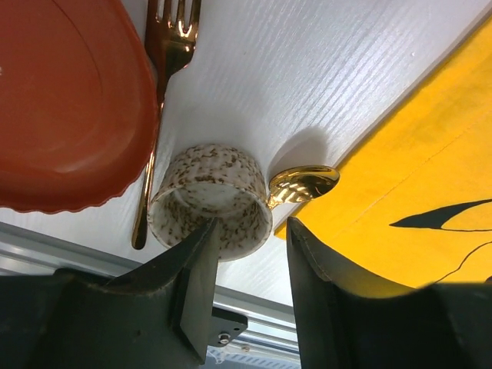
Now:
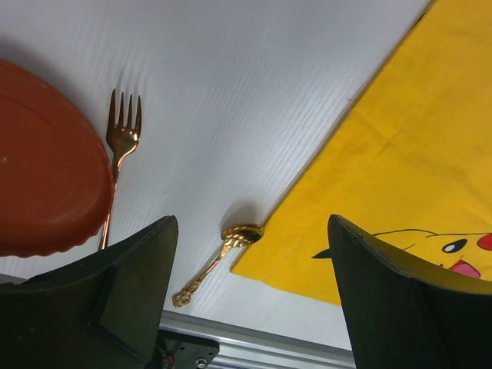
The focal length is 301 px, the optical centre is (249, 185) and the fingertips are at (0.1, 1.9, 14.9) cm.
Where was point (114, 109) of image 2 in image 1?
out of view
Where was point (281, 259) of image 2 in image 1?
[349, 223]
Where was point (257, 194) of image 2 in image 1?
[333, 122]
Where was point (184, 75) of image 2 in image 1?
out of view
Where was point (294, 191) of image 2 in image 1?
[395, 120]
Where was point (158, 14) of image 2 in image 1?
out of view
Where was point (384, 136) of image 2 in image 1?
out of view
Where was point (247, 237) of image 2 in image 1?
[309, 189]
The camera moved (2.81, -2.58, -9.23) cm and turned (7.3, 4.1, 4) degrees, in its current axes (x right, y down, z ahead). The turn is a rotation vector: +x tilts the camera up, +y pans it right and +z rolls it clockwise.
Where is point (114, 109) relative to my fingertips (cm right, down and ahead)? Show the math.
Match in image 1: out of view, so can't triangulate
Estimated depth ~ 21.8 cm
Right of the camera = (x - centre x) * depth / focal length = (114 - 249) * 21.8 / 301 = -9.8 cm
Down from the camera = (y - centre y) * depth / focal length = (109 - 185) * 21.8 / 301 = -5.5 cm
Offset = (right, down, depth) - fingertips = (-9.8, -5.5, 21.8) - (0.1, 1.9, 14.9) = (-9.9, -7.4, 6.9) cm
Would closing now pinch that exact spot? no
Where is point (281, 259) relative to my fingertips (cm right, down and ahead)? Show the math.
Match in image 1: (349, 223)
Lens distortion: small
Without the rotation = (349, 223) rotated by (-7.3, -4.1, -4) degrees = (331, 255)
Disparity in x = 331 - 281 = 50 px
Pixels from centre = 331 - 249 = 82 px
Depth = (focal length * move right - pixels from centre * move ahead) / disparity = (301 * 2.81 - 82 * (-9.23)) / 50 = (845.81 - (-756.86)) / 50 = 1602.67 / 50 = 32.1 cm
Right of the camera = (x - centre x) * depth / focal length = (281 - 249) * 32.1 / 301 = 3.4 cm
Down from the camera = (y - centre y) * depth / focal length = (259 - 185) * 32.1 / 301 = 7.9 cm
Offset = (right, down, depth) - fingertips = (3.4, 7.9, 32.1) - (0.1, 1.9, 14.9) = (3.3, 6.0, 17.2) cm
Would closing now pinch that exact spot? no
